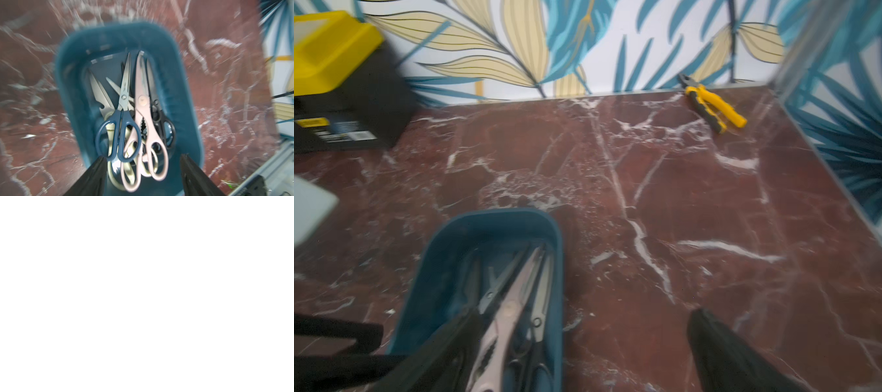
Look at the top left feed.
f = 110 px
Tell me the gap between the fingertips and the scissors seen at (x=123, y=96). 0.109 metres.
